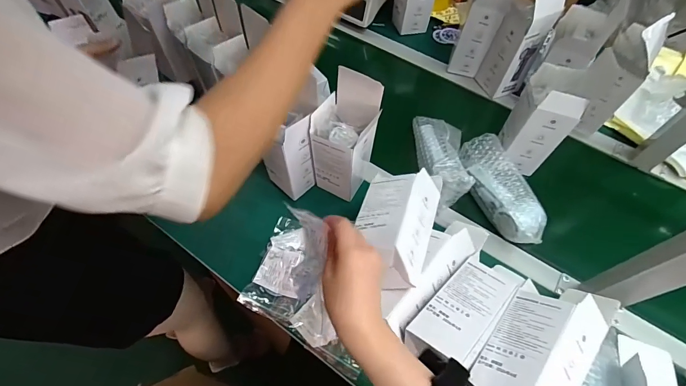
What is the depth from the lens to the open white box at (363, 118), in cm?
58.1
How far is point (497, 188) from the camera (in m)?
0.606
